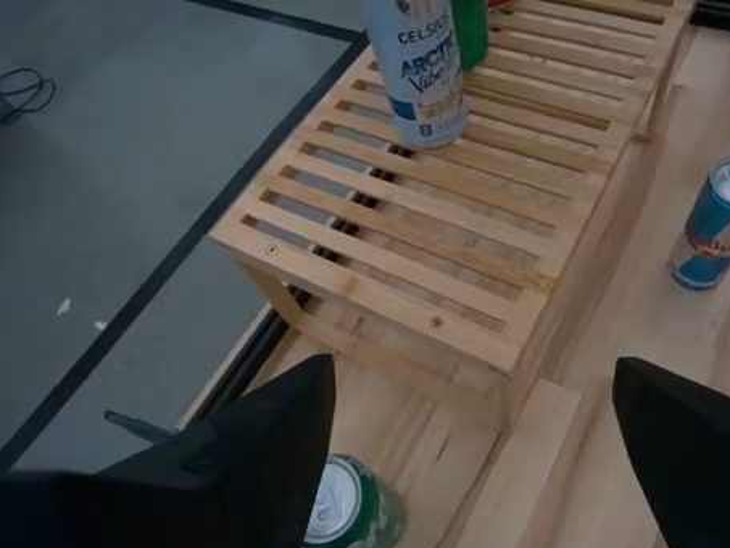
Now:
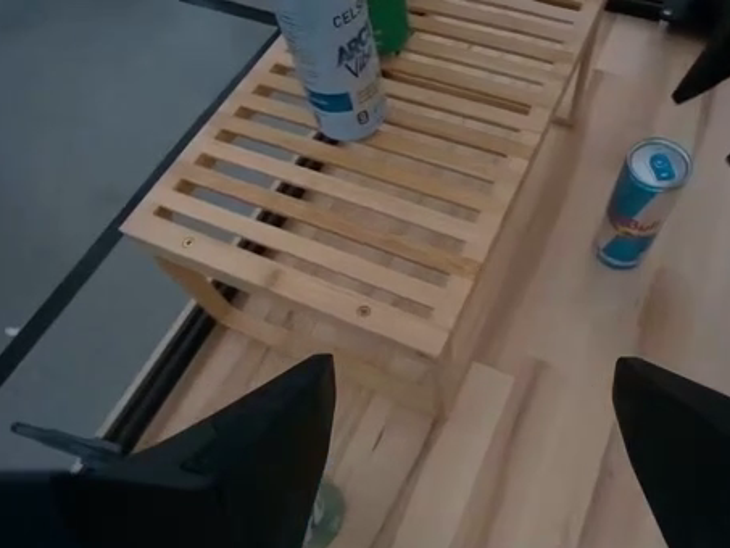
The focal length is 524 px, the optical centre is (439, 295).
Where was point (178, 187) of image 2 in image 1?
[262, 197]
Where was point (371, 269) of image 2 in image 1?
[444, 282]
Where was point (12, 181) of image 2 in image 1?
[107, 186]
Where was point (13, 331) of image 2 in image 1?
[102, 325]
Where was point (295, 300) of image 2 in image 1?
[371, 309]
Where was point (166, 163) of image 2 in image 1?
[248, 172]
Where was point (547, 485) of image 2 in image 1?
[612, 510]
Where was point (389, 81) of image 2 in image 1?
[469, 97]
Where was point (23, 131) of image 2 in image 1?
[119, 141]
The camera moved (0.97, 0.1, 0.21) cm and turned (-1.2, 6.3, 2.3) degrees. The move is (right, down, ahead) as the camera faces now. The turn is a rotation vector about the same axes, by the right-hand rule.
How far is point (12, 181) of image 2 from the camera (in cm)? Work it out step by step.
Match in image 1: (107, 186)
Lens distortion: too large to triangulate
Depth by eye ≈ 179.8 cm
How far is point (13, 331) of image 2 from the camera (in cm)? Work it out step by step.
Match in image 1: (102, 325)
Lens distortion: small
Corrected for the turn = (102, 325) rotated by (1.2, -6.3, -2.3) degrees = (16, 332)
Disparity in x = 16 - 13 = 3 px, too small to triangulate
Depth by eye ≈ 151.1 cm
